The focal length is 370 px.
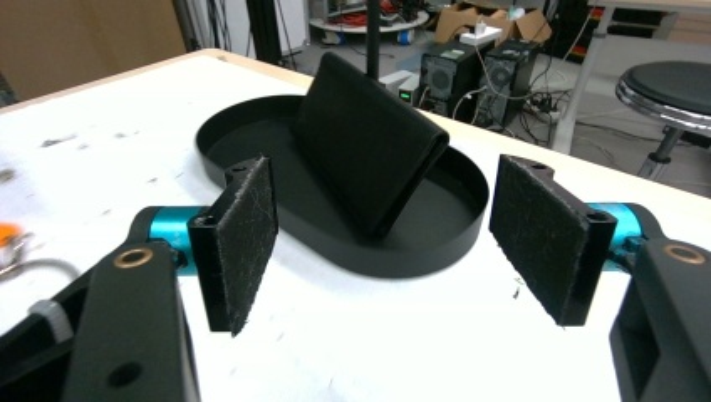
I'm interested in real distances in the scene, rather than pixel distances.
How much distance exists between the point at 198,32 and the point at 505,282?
2031 mm

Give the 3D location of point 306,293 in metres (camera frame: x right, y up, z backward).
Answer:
(-0.033, -0.062, -0.244)

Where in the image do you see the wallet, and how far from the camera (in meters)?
(364, 143), 0.291 meters

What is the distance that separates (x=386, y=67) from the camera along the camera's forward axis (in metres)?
2.393

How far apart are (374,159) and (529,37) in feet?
7.709

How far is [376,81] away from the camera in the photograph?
1.063 ft

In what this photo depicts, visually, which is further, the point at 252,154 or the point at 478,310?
the point at 252,154

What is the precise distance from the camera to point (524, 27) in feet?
7.086

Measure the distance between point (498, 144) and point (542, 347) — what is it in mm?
259

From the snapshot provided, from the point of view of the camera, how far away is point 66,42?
150.3 centimetres

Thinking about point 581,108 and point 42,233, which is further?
point 581,108

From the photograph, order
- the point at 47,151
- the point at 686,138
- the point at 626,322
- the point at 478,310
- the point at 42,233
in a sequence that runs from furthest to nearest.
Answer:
the point at 686,138 → the point at 47,151 → the point at 42,233 → the point at 478,310 → the point at 626,322

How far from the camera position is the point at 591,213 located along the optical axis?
0.250 ft

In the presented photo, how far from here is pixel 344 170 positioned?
1.000 ft

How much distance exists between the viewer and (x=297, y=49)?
7.590 feet

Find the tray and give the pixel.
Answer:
(436, 243)

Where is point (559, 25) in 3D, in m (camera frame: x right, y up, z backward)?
(1.299, 1.116, -2.291)

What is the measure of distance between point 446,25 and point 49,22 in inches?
82.27

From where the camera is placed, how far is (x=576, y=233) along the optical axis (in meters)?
0.076
